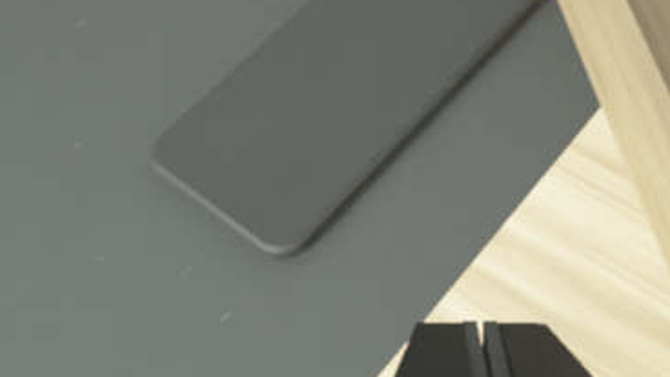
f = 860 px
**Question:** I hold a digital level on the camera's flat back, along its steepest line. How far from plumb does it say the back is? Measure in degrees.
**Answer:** 56°

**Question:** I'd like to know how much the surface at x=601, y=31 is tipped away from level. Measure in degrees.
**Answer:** 90°

